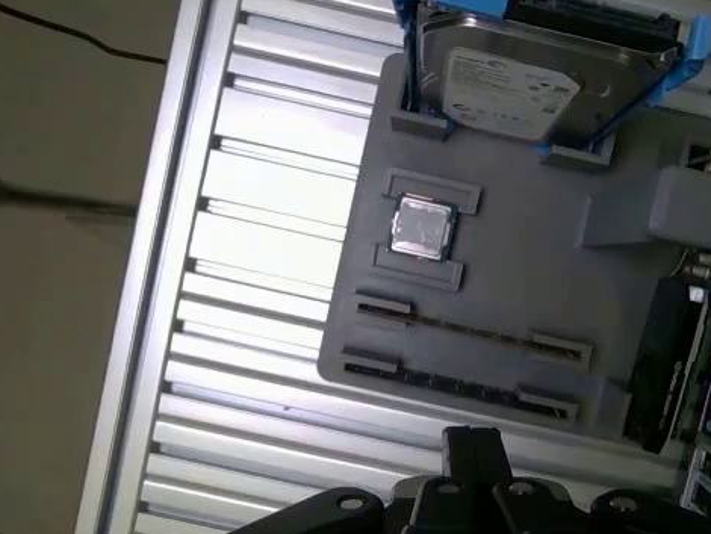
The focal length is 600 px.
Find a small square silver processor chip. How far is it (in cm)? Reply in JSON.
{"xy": [422, 223], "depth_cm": 35.6}
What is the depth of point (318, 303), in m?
0.376
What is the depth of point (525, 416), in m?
0.369
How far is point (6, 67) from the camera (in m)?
1.159
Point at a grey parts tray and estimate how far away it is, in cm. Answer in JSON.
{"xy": [521, 325], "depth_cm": 37.0}
